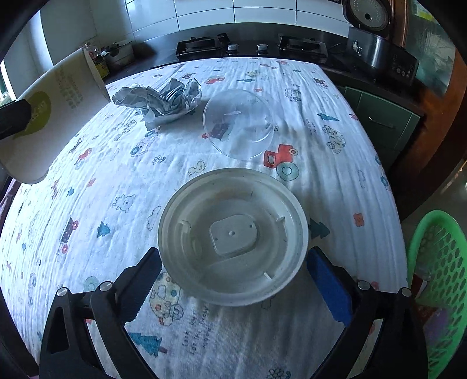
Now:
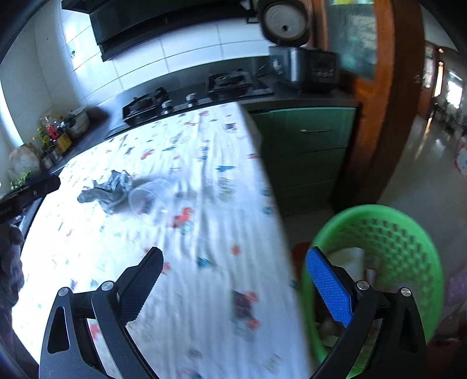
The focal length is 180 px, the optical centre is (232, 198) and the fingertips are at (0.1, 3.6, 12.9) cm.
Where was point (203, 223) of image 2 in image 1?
[314, 172]
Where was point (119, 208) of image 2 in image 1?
[171, 127]
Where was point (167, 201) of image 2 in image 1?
[254, 131]
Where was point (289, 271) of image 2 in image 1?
[405, 259]
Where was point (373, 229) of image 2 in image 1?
[438, 240]
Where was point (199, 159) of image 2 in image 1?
[292, 99]
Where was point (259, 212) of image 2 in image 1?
[378, 180]
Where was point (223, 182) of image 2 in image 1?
[328, 130]
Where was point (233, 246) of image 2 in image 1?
[356, 213]
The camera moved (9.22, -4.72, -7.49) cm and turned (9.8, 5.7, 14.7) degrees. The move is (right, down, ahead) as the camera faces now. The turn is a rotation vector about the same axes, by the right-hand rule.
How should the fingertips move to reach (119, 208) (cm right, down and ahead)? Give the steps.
Same point in image 1: (171, 127)
Lens distortion: too large to triangulate
Depth by eye: about 28.1 cm
Right of the camera: about -20.7 cm
Down from the camera: about 1.8 cm
Offset = (right, down, depth) - fingertips = (-20.7, 1.8, 28.1) - (0.1, 3.6, 12.9) = (-20.8, -1.8, 15.2) cm
Is that point where the fingertips would close? no
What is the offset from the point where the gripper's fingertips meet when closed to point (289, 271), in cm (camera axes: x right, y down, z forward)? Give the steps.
Same point in image 1: (405, 259)
Lens distortion: too large to triangulate
Depth by eye: about 17.7 cm
Right of the camera: about 6.1 cm
Down from the camera: about 7.9 cm
Offset = (right, down, depth) - fingertips = (6.1, 7.9, 17.7) - (0.1, 3.6, 12.9) = (6.0, 4.3, 4.8) cm
Is that point where the fingertips would close? no
